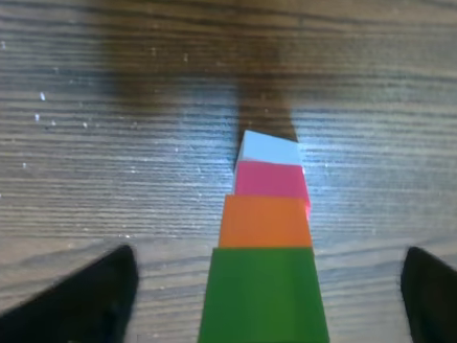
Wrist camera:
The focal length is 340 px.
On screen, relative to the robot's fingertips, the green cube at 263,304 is lower.
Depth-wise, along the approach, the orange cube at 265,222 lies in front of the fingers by 0.006 meters.
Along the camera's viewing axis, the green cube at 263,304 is 0.076 meters out.
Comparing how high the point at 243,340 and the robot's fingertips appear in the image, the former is lower.
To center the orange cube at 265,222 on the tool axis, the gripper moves 0.002 meters left and 0.011 meters up.
